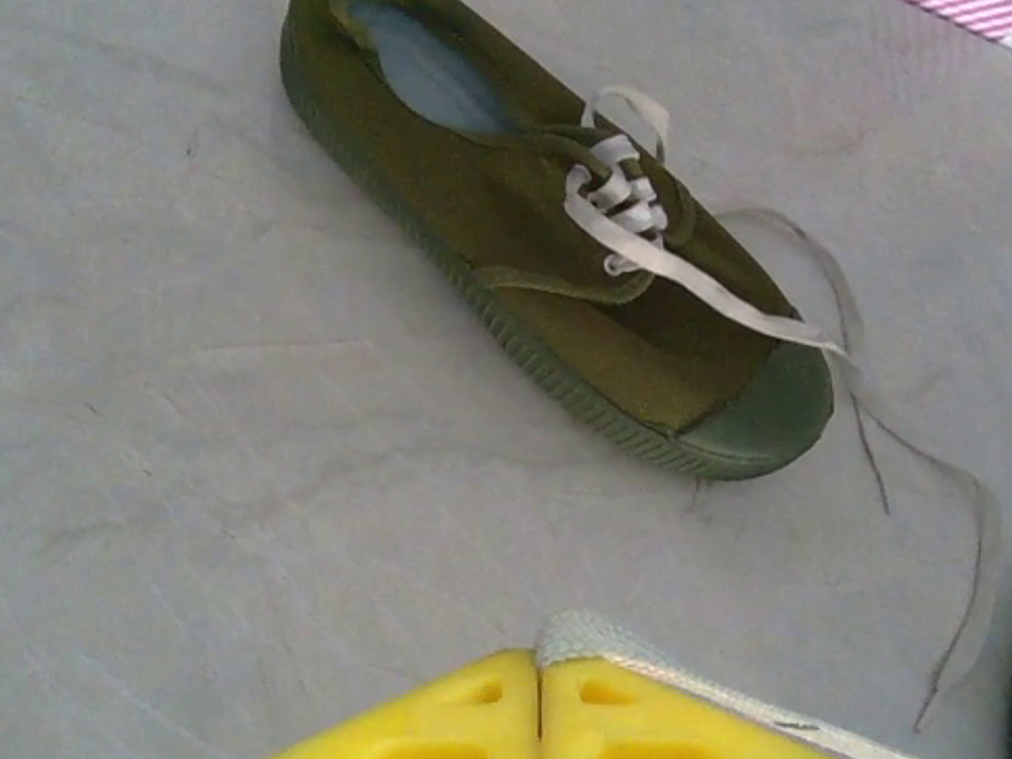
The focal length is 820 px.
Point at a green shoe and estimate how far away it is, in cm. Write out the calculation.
Pixel: (433, 111)
Opposite edges: (463, 292), (631, 142)
Span in pixels = sqrt((631 - 463)^2 + (292 - 142)^2) = 225 px
True span: about 8.0 cm
Distance from the camera = focal length * true span / span in pixels = 820 * 8.0 / 225 = 29.2 cm
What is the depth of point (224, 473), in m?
0.274
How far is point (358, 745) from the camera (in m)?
0.070
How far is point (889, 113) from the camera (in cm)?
46.1
